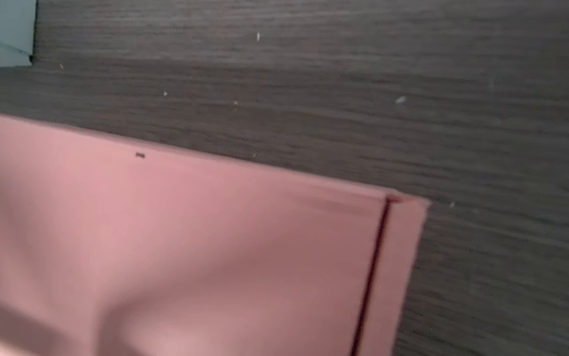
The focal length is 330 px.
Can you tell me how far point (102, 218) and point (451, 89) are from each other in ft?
0.36

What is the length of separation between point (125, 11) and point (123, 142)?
81 millimetres

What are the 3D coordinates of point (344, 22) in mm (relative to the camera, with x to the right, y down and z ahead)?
(18, -48, 119)

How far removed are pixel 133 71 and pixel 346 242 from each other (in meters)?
0.12

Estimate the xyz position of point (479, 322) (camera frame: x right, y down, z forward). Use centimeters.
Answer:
(5.5, 4.0, 10.9)

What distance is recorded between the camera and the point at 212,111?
0.431 ft

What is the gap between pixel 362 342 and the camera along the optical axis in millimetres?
77

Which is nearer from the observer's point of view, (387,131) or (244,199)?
(244,199)

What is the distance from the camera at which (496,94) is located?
10.9 cm

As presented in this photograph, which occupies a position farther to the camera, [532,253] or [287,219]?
[532,253]

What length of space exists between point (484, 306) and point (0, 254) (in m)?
0.16

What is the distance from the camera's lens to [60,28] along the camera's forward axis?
15.3cm

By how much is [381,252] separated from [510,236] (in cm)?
5.2

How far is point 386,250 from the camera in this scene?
0.08 meters

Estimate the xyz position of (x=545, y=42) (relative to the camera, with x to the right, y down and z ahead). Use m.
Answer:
(0.067, -0.033, 0.107)

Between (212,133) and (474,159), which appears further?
(212,133)

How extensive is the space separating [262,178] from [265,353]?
0.04 metres

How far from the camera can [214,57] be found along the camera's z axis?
131 millimetres

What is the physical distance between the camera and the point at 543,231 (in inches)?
4.17

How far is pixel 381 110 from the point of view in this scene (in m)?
0.12

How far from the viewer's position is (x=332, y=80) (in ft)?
0.39
